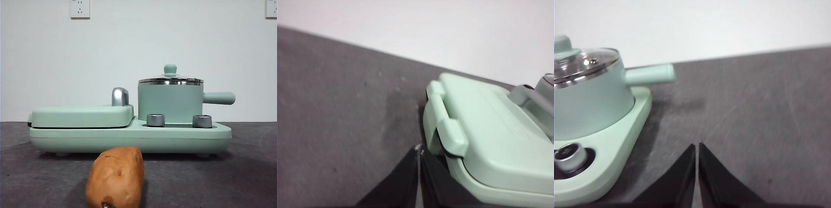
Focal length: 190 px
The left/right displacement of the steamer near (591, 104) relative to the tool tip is 14.7 cm left.
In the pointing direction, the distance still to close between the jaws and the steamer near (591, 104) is 15.2 cm.
